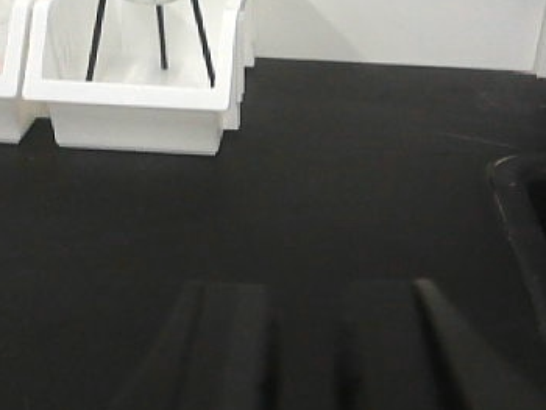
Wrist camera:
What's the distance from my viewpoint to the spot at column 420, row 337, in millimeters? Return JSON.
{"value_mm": 101}
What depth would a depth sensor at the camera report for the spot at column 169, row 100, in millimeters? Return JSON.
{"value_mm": 579}
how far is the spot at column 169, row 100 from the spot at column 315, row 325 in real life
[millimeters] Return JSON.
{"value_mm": 212}
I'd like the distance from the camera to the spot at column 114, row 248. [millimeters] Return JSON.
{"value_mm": 528}
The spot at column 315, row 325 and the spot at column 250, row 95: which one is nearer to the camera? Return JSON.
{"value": "spot at column 315, row 325"}
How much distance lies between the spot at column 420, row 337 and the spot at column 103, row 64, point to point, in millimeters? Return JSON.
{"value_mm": 666}
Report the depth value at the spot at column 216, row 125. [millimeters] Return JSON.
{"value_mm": 614}
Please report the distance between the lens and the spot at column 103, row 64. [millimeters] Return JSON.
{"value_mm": 725}
